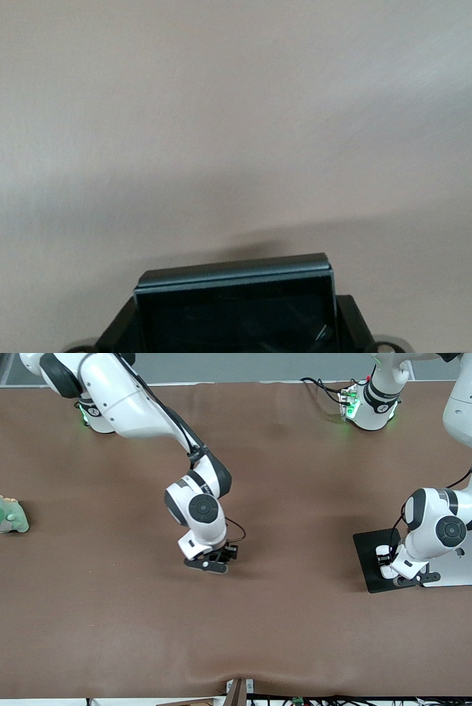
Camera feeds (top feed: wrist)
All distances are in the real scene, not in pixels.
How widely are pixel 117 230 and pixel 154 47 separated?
0.322 feet

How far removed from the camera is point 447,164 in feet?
0.61

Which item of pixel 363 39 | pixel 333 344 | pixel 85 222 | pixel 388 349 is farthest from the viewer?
pixel 85 222

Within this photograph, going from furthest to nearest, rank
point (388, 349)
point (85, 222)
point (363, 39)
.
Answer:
point (85, 222) > point (363, 39) > point (388, 349)

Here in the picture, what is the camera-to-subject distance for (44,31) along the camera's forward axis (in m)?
0.20

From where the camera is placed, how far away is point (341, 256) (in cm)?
19.5

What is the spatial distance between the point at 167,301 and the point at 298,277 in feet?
0.16

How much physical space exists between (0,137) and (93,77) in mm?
60

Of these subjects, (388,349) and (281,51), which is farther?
(281,51)

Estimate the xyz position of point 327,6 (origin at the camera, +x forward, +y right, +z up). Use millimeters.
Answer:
(184, 47, 87)

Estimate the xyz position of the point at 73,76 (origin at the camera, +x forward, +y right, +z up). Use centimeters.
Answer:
(20.0, -8.4, 5.2)

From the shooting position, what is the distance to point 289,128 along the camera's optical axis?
7.55 inches

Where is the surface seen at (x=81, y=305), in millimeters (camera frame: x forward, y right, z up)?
(210, -84, -70)

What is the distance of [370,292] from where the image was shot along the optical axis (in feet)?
0.64

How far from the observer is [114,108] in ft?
0.65

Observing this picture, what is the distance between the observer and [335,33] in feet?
0.61

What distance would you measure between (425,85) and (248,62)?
9.2cm

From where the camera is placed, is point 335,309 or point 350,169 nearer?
point 335,309

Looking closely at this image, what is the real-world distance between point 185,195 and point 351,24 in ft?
0.40

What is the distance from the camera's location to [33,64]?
7.93 inches

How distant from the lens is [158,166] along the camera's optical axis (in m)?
0.20

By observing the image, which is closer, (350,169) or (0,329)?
(350,169)

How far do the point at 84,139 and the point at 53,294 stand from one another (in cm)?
8.7
